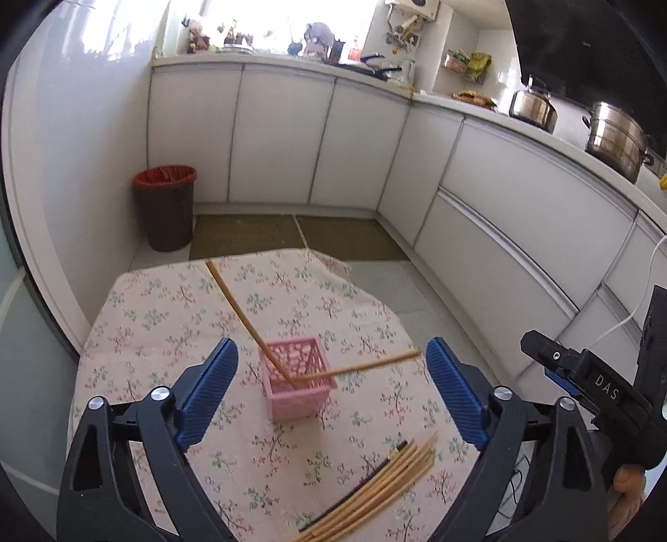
### By what amount is the bin @ <166, 208> deeper than the point at <383, 378>?
(a) 80.5 cm
(b) 37.0 cm
(b)

### Please tell me the depth of the point at <259, 179> as seen from the camera.
(a) 357.2 cm
(b) 109.6 cm
(c) 197.9 cm
(d) 644.7 cm
(b)

### How far from the camera would you say the point at <131, 232> is?
(a) 42.4 cm
(b) 76.4 cm
(b)

### What's the depth to the floral tablecloth @ <316, 308>?
(a) 48.8 cm
(b) 94.0 cm
(c) 181.0 cm
(d) 348.3 cm
(a)

### Which of the two, the point at <471, 282> or the point at <345, 452>, is further from the camera?
(a) the point at <345, 452>
(b) the point at <471, 282>
(b)

